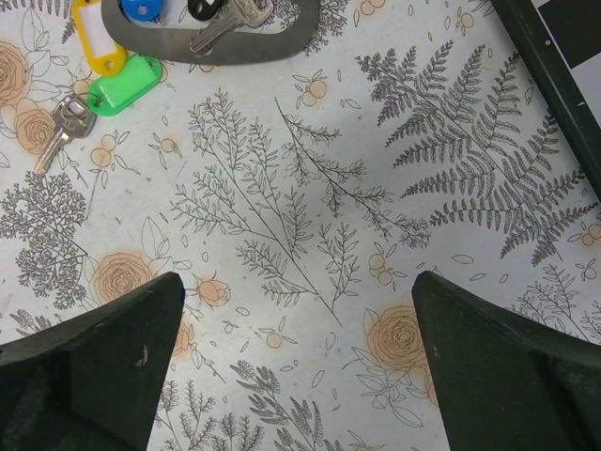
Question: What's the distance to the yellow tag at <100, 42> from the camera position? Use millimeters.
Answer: 233 millimeters.

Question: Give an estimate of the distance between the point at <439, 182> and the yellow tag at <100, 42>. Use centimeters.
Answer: 21 centimeters.

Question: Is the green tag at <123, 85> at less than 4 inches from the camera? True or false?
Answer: False.

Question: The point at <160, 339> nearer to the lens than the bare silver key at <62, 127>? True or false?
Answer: True.

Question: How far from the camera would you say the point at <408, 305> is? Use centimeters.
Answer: 24 centimeters.

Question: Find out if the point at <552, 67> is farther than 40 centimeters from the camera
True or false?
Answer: False.

